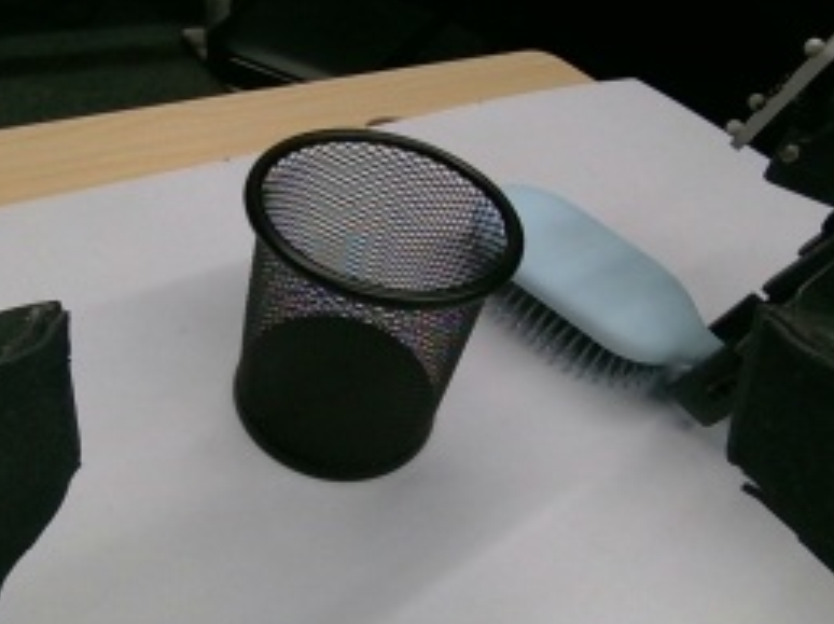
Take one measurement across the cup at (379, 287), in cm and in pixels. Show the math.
Physical span ~ 12.6 cm
Endpoints: (368, 475), (389, 133)
Apparent span = sqrt((389 - 368)**2 + (475 - 133)**2) = 343 px
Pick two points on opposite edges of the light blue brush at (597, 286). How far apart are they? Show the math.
Physical span ~ 6.6 cm
Endpoints: (549, 357), (628, 242)
Apparent span = sqrt((628 - 549)**2 + (357 - 242)**2) = 140 px
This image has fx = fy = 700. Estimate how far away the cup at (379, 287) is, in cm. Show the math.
Depth = focal length * physical span / apparent span = 700 * 12.6 / 343 = 25.7 cm
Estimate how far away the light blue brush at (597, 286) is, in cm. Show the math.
Depth = focal length * physical span / apparent span = 700 * 6.6 / 140 = 33.0 cm
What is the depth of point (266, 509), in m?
0.25
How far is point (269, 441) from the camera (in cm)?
26.3
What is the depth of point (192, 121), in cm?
45.7
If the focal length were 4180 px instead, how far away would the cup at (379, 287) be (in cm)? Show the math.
Depth = focal length * physical span / apparent span = 4180 * 12.6 / 343 = 153.6 cm
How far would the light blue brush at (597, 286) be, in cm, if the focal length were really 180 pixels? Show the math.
Depth = focal length * physical span / apparent span = 180 * 6.6 / 140 = 8.5 cm
